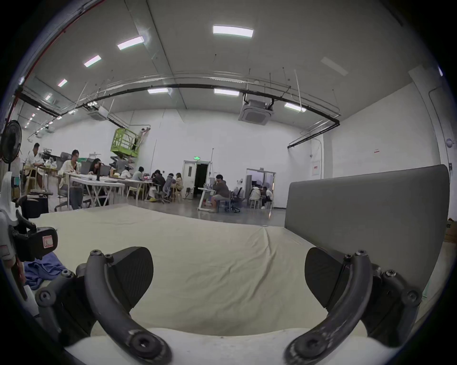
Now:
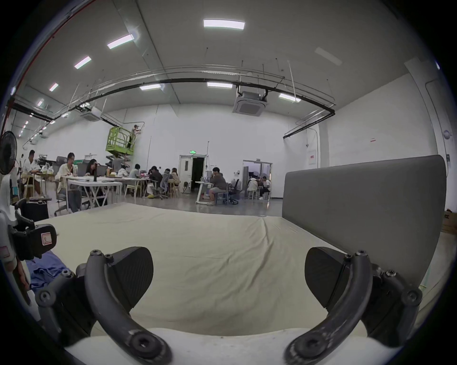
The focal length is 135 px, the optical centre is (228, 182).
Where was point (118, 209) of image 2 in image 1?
[120, 210]
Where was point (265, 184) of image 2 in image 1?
[266, 193]
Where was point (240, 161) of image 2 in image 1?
[244, 169]
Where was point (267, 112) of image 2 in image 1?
[272, 121]
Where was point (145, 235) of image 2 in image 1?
[145, 239]
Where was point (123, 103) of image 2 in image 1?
[130, 105]
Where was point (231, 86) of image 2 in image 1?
[238, 94]
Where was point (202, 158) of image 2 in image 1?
[206, 165]
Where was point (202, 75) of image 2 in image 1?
[210, 81]
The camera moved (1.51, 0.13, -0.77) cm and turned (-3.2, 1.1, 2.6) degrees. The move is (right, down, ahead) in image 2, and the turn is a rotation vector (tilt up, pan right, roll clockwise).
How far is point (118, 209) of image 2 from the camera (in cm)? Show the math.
Same point in image 1: (120, 210)
Lens distortion: too large to triangulate
Estimated depth: about 106.2 cm
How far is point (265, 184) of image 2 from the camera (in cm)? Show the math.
Same point in image 1: (266, 193)
Lens distortion: small
With the camera's turn undone = (266, 193) rotated by (3.2, -1.1, -2.6) degrees = (263, 184)
Disparity in x = 263 - 265 = -2 px, too small to triangulate
Estimated depth: about 711.5 cm
